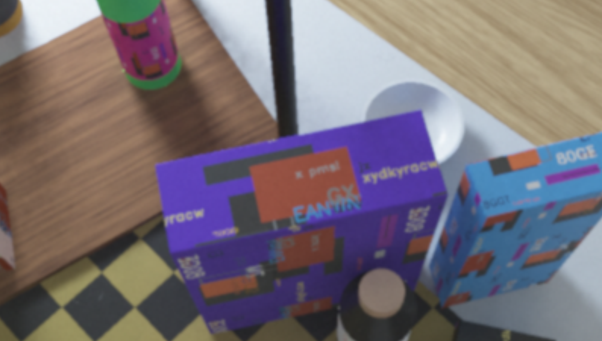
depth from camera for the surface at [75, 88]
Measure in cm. 74.5cm
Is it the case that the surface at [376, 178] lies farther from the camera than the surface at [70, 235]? no
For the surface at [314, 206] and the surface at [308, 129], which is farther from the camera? the surface at [308, 129]
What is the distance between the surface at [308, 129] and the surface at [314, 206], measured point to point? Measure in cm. 25.0cm
